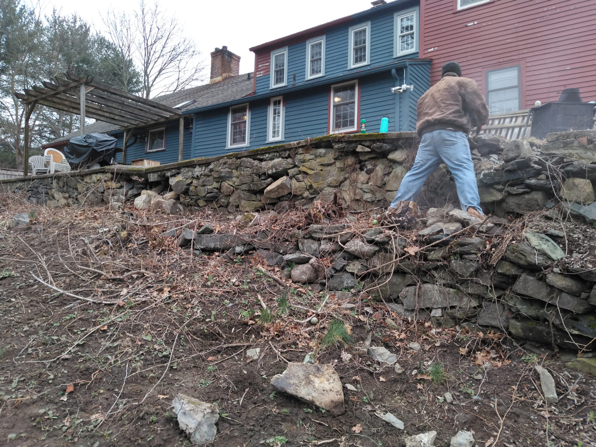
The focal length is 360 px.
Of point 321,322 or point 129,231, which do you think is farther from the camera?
point 129,231

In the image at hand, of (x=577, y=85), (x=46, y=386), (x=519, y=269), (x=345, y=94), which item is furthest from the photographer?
(x=345, y=94)

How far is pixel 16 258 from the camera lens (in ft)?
14.8

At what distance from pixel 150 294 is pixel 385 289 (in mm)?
2380

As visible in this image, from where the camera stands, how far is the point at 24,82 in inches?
784

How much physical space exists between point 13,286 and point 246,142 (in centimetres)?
1004

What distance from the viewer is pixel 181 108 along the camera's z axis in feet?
51.3

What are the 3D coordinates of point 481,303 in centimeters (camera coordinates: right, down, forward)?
(164, 71, 323)

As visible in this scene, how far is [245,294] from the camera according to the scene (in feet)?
12.3

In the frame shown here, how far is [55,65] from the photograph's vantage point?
20.9 metres

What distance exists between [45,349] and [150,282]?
1116mm

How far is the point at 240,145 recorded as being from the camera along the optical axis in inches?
529

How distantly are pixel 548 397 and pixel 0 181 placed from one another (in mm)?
13230

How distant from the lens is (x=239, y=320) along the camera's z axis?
3.32 metres

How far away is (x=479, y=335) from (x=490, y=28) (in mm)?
10476

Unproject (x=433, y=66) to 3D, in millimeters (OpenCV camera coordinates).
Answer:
(4238, -4917, 11281)

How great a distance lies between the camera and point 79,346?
2.94m

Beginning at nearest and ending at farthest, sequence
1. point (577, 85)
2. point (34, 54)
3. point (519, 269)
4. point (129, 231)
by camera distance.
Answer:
point (519, 269) < point (129, 231) < point (577, 85) < point (34, 54)

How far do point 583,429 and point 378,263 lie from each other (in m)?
2.01

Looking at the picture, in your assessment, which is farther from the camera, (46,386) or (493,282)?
(493,282)

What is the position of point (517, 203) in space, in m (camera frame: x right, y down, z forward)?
(2.32, -0.21, 3.81)

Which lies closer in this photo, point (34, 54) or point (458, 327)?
point (458, 327)

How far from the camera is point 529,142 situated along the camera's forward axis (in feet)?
15.3
